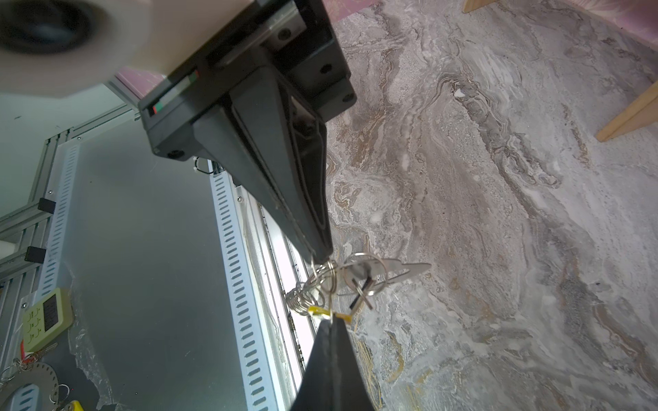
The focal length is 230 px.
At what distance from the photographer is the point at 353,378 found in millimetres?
63

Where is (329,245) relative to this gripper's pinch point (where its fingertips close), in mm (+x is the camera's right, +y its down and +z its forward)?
(0, -29, 22)

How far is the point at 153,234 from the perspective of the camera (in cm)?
45.2

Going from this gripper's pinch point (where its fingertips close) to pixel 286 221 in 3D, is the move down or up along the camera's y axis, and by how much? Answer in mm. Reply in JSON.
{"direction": "up", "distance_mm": 41}

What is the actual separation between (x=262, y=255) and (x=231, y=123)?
0.325 metres

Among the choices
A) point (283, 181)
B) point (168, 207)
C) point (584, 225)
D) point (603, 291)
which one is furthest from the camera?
point (168, 207)

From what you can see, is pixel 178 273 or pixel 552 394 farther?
pixel 178 273

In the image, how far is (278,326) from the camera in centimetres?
33.9

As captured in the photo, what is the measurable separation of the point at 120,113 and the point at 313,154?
2.611 ft

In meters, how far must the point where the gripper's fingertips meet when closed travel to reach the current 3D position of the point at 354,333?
0.257

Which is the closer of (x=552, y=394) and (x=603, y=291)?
(x=552, y=394)

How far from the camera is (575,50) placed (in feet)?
1.446

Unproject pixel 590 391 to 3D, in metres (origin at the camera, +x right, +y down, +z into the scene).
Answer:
(0.284, 0.197, 0.253)

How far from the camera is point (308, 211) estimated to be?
0.106m

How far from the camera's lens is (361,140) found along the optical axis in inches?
17.69

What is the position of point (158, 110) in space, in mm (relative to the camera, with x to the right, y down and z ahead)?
(-81, -40, 109)

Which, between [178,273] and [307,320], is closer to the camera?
[307,320]

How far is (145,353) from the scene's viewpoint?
36.0 cm

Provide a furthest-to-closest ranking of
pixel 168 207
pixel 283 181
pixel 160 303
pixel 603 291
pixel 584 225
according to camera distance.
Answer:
pixel 168 207 > pixel 160 303 > pixel 584 225 > pixel 603 291 > pixel 283 181

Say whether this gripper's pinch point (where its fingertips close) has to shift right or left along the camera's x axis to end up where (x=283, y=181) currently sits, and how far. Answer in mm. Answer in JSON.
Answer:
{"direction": "left", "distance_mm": 20}

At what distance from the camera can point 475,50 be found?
0.489m

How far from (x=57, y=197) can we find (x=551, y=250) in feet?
3.222

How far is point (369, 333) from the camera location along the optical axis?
31.5 centimetres

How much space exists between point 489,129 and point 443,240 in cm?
21.4

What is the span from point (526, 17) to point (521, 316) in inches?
22.83

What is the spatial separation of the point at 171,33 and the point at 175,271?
1.402 ft

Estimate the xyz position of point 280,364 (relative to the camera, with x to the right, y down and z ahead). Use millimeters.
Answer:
(-69, 213, 320)
